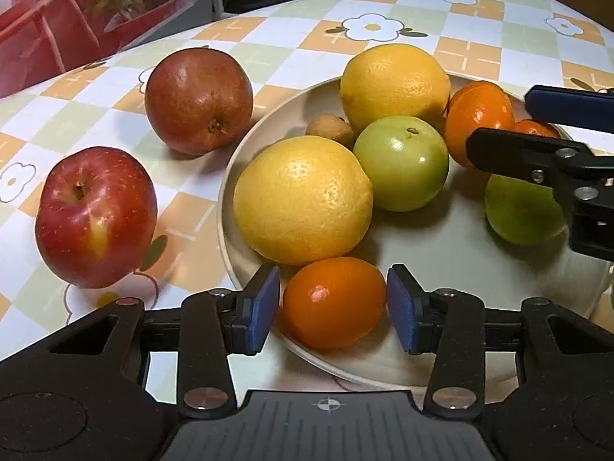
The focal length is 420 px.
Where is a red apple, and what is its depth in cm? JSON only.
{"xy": [95, 222], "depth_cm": 15.9}
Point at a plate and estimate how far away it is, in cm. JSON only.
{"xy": [446, 242], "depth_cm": 20.1}
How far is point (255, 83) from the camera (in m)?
0.31
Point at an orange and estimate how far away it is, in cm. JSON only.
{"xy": [333, 301], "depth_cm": 13.9}
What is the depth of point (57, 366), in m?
0.06
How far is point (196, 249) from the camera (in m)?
0.21
